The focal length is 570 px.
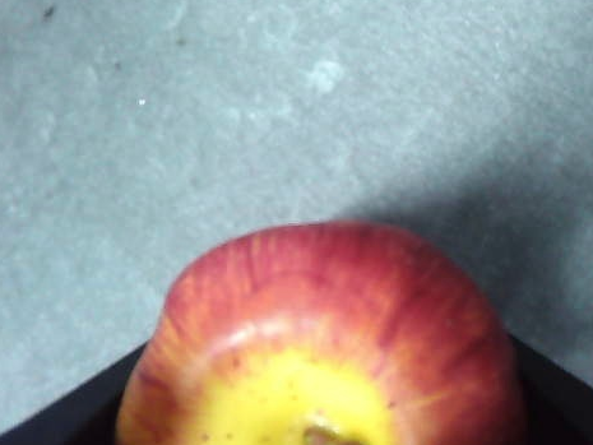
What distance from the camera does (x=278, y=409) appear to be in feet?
0.265

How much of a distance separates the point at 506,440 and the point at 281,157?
3.67 inches

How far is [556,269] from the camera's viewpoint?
13.6 cm

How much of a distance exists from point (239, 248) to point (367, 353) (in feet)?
0.086

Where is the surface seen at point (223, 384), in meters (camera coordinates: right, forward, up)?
(-0.010, 0.082, -0.023)

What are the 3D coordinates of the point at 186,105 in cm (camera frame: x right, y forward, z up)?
(-3.0, 15.9, 3.2)

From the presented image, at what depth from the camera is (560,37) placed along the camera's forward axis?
14.3cm

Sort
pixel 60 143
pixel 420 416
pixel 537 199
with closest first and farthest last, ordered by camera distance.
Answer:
pixel 420 416 → pixel 537 199 → pixel 60 143

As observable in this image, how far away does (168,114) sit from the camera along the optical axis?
16.0cm

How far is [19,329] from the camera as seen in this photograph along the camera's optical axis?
0.519 ft

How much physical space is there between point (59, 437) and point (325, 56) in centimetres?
11.0

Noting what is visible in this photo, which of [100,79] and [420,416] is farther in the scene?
[100,79]

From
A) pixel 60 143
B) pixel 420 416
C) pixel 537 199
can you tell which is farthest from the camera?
pixel 60 143

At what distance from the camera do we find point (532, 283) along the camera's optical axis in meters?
0.136

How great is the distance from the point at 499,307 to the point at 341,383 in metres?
0.072

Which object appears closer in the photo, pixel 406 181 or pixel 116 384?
pixel 116 384

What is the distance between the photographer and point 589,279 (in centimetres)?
13.4

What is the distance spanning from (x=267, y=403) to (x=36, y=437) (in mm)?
33

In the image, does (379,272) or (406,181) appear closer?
(379,272)

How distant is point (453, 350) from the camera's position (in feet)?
0.257

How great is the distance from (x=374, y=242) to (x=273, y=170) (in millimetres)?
70

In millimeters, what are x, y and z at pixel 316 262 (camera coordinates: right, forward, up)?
(3, 84, -6)

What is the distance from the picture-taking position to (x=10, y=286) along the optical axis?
161 mm
